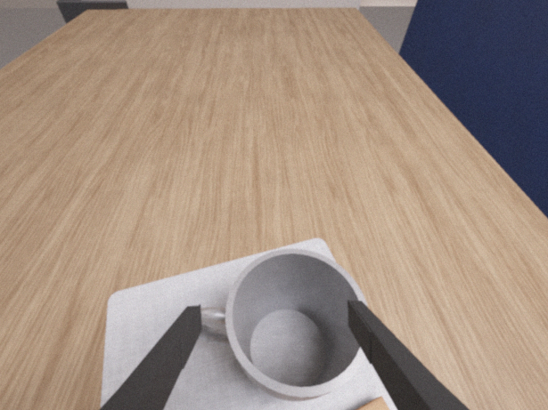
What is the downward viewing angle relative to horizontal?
approx. 49°
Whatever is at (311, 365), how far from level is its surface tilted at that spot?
approx. 0°
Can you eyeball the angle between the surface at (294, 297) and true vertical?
approx. 8°
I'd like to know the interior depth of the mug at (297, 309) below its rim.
approx. 0.09 m
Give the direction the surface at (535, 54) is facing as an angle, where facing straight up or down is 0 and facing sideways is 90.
approx. 90°
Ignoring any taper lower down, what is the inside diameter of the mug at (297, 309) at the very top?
approx. 0.08 m
